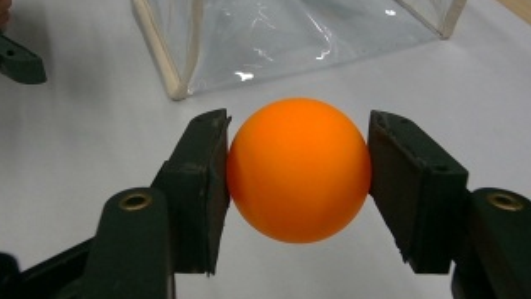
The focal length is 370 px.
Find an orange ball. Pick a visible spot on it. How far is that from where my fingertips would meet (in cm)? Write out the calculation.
Where the fingertips would meet: at (297, 145), depth ≈ 11.2 cm
Orange ball: at (296, 161), depth ≈ 7.7 cm
Ahead = object depth − fingertip depth = 7.7 − 11.2 = -3.5 cm
Right of the fingertips ≈ -0.3 cm
Down from the fingertips ≈ 0.1 cm
Distance = √(ahead² + right² + down²) = √((-3.5)² + (-0.3)² + 0.1²) = 3.5 cm
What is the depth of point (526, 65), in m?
0.312
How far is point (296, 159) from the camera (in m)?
0.077
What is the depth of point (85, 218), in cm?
18.9
